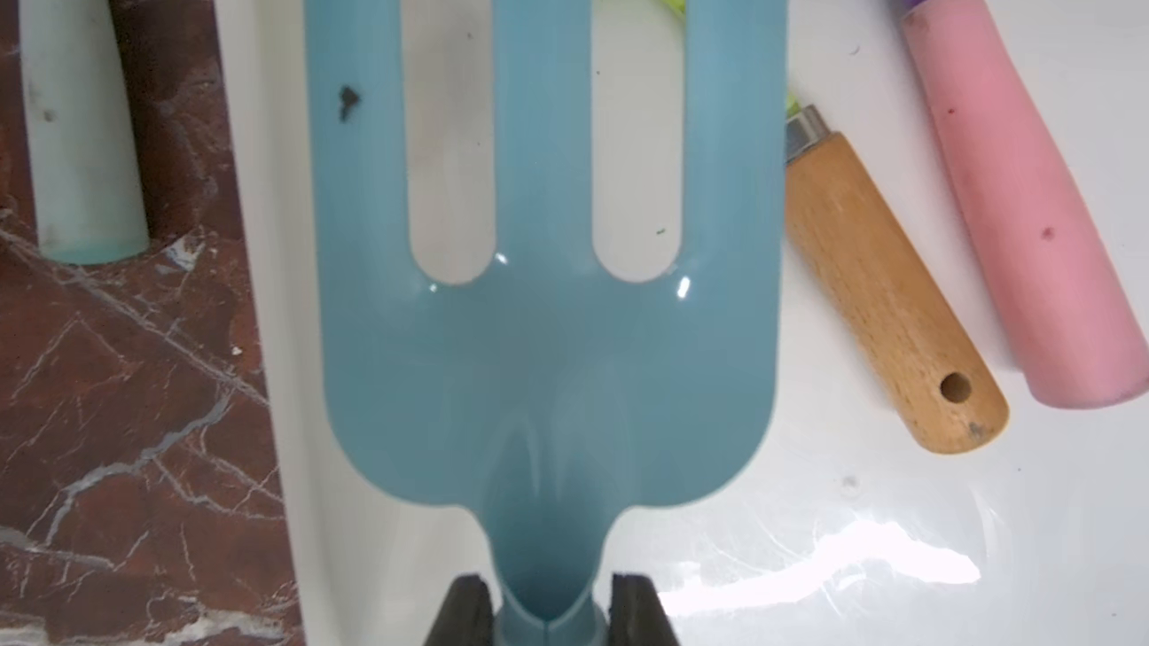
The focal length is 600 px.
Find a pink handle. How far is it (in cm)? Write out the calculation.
Position in the image: (1056, 289)
Edges: (927, 1), (1106, 405)
Size in the image = √((1106 − 927)² + (405 − 1)²) = 442 px
True size ≈ 10.1 cm
Depth = focal length × true size / size in the image = 600 × 10.1 / 442 = 13.7 cm
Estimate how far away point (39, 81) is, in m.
0.16
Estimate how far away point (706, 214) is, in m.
0.08
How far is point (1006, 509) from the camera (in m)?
0.17
